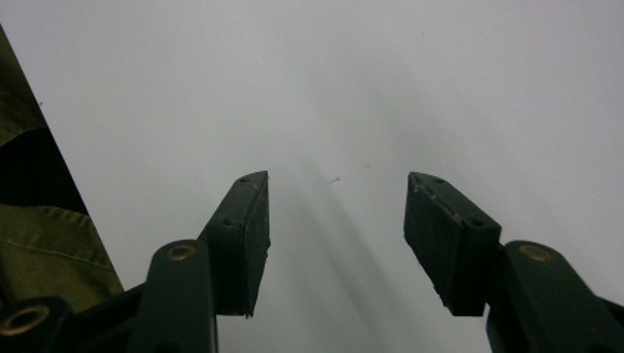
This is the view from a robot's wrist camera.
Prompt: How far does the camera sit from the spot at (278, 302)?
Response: Somewhere near 15.7 cm.

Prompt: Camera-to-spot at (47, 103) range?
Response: The depth is 17.8 cm.

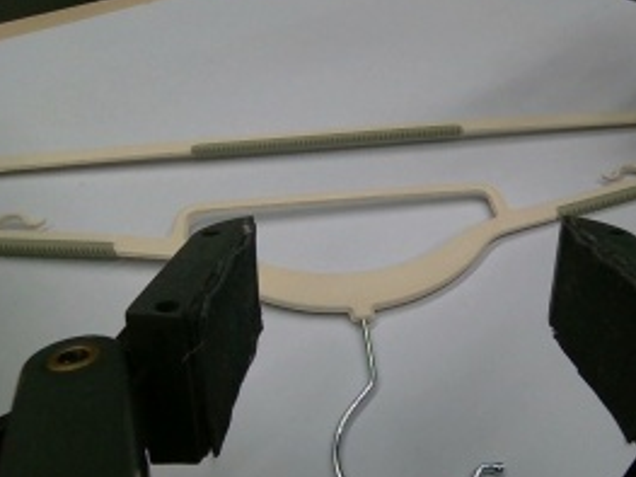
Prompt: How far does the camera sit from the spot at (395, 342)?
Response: Somewhere near 19.9 cm.

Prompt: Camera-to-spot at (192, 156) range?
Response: The depth is 29.8 cm.

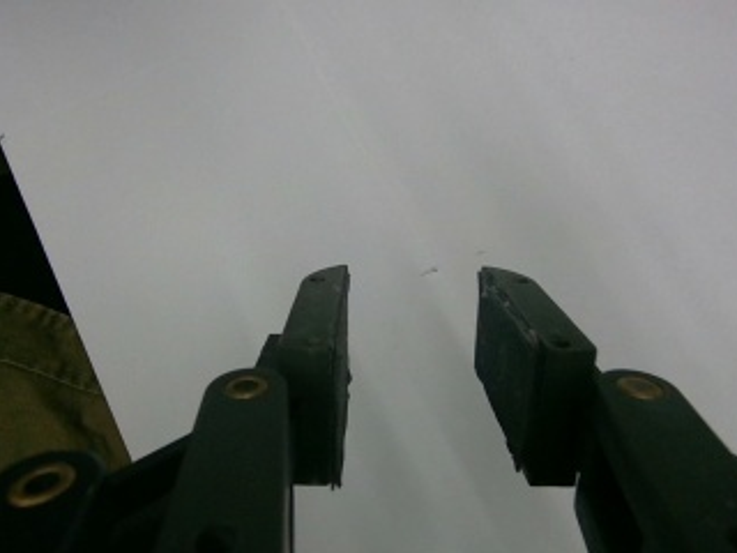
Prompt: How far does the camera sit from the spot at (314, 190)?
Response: Somewhere near 18.2 cm.

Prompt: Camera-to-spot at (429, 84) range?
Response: The depth is 18.7 cm.

